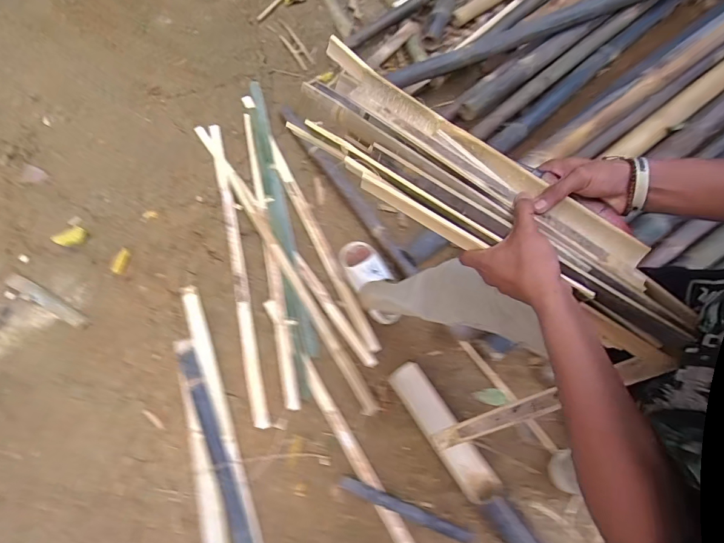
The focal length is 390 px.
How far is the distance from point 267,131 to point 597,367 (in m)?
1.334

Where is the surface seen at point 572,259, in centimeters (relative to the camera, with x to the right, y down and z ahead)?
(23.0, -1.3, 43.3)

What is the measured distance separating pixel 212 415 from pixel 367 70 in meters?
1.053

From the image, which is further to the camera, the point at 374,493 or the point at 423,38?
the point at 423,38

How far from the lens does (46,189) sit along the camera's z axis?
1.395 m

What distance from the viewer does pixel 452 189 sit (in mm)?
460

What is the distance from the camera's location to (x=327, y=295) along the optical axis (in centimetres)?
126.1

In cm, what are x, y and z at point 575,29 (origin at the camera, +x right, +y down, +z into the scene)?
(74.5, -84.3, 137.5)

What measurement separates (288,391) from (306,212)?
0.584 metres

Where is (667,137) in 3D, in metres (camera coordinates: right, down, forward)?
(1.015, -0.444, 1.312)

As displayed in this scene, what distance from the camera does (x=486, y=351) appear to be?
1.197m

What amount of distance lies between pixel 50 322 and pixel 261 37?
1292mm

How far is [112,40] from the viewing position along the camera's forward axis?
1.595 meters

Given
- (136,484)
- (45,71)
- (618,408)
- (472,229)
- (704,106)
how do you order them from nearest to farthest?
(618,408)
(472,229)
(136,484)
(704,106)
(45,71)

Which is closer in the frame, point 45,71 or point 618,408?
point 618,408

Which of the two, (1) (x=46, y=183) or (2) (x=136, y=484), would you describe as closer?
(2) (x=136, y=484)

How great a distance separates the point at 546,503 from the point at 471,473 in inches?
9.96

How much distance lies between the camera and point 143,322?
1.273m

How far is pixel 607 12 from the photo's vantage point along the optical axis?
1.375 metres

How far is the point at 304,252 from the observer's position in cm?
130.5

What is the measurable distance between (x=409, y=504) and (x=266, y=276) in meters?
0.810

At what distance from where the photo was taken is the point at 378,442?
118.0 cm

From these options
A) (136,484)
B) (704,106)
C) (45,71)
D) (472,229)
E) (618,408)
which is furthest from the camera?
(45,71)
